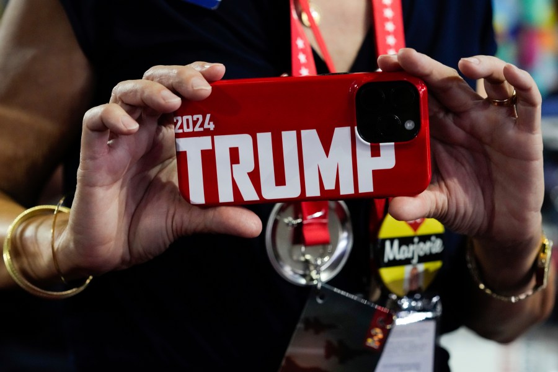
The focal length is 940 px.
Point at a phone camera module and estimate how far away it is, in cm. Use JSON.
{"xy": [387, 111], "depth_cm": 58.0}
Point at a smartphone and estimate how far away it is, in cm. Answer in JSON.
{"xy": [304, 138], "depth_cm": 57.7}
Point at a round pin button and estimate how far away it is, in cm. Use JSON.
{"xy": [310, 255], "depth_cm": 68.0}
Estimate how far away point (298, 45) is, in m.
0.658
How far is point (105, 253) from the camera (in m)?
0.602
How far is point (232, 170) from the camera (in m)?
0.580
